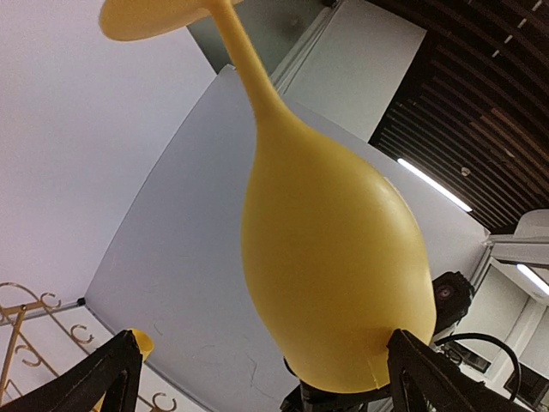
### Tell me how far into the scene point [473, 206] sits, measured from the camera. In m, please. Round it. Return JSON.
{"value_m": 2.7}

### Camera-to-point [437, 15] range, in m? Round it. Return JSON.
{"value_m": 1.2}

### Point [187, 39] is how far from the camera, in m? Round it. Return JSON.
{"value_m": 0.7}

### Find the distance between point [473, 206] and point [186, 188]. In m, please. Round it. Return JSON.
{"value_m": 3.1}

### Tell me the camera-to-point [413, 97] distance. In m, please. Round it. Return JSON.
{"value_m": 2.1}

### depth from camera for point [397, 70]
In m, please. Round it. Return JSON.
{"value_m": 1.4}

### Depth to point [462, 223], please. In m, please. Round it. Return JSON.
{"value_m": 0.8}

